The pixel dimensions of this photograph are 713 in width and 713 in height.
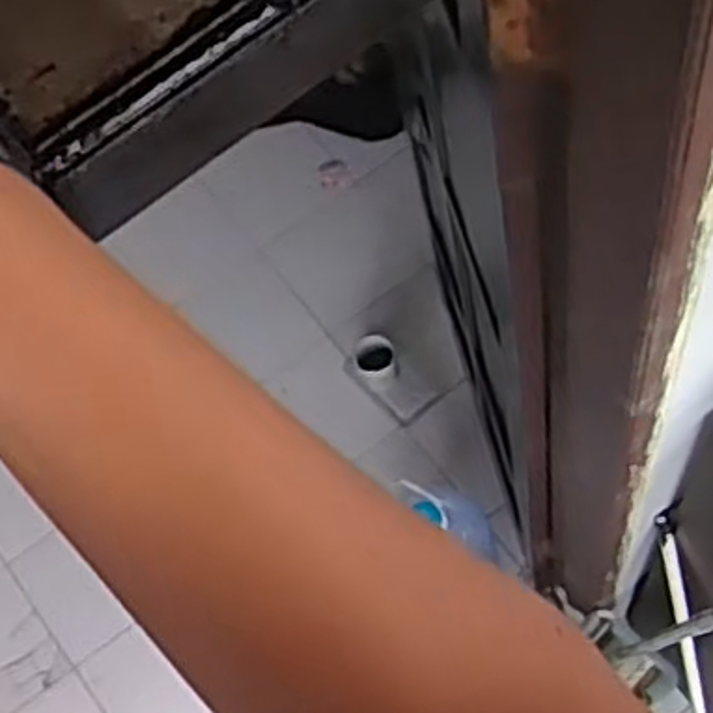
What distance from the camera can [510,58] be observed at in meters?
0.773

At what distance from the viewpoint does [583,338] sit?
1.005 metres

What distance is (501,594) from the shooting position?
0.867 feet

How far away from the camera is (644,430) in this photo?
3.629 ft

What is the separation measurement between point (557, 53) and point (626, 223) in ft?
0.466

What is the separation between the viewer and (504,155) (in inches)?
35.12

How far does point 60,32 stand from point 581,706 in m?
0.274

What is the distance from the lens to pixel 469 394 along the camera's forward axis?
7.723ft

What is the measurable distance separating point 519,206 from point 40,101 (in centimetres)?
61.3

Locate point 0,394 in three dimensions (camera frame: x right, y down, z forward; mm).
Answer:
(-67, 9, 222)

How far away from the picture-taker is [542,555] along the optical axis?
187.0cm

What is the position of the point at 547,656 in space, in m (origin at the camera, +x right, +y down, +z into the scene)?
(0.049, 0.077, 0.266)

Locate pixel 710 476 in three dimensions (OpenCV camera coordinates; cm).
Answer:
(45.2, 15.2, 132.5)

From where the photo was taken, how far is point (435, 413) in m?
2.408

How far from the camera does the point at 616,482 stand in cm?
126.6
